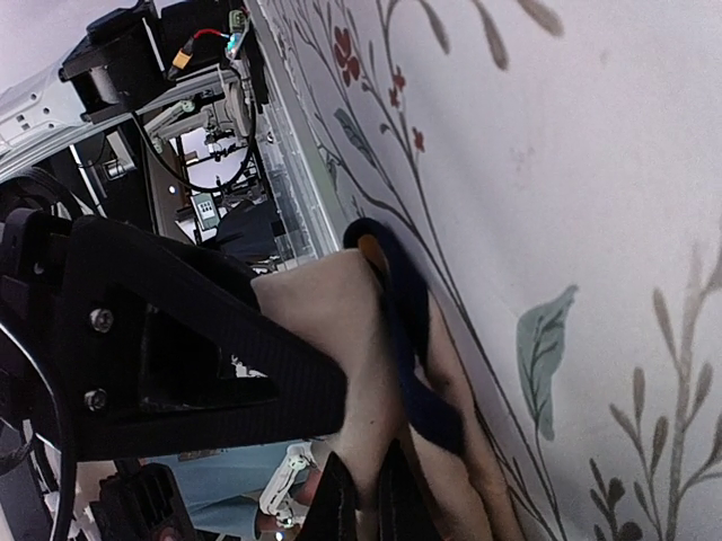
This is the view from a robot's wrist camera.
[request] What's the depth to pixel (436, 191)?
[reply] 0.064m
[request] depth from camera for pixel (283, 23)
[reply] 0.130m
[request] Looking at this photo, would you say pixel (511, 250) is nearer to the camera than pixel (132, 372)?
[reply] yes
[request] Pixel (35, 281) vs pixel (192, 50), which is nearer the lens?
[reply] pixel (35, 281)
